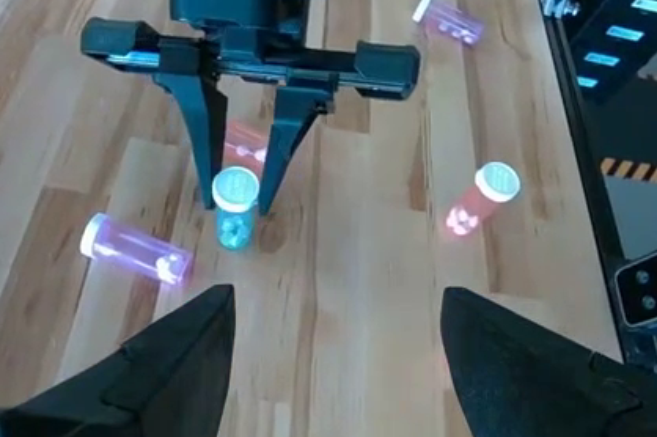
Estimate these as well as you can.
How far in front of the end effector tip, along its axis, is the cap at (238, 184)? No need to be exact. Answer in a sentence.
Along the gripper's pointing direction, the cap at (238, 184) lies ahead of the fingertips by 18 centimeters.

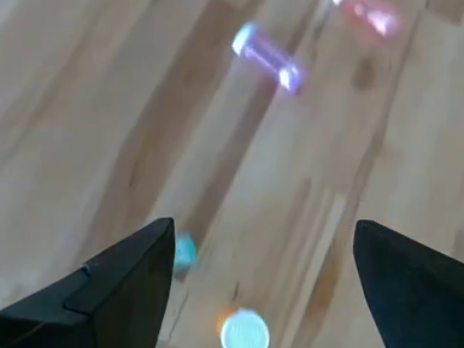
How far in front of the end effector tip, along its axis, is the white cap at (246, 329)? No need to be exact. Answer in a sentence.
Along the gripper's pointing direction, the white cap at (246, 329) lies ahead of the fingertips by 8 centimeters.

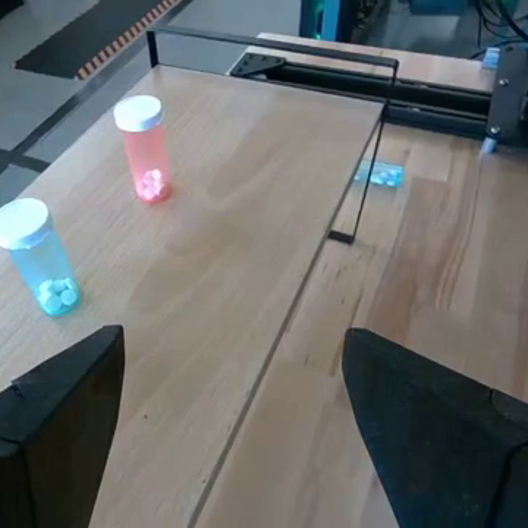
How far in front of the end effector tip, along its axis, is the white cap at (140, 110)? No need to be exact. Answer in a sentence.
Along the gripper's pointing direction, the white cap at (140, 110) lies ahead of the fingertips by 18 centimeters.

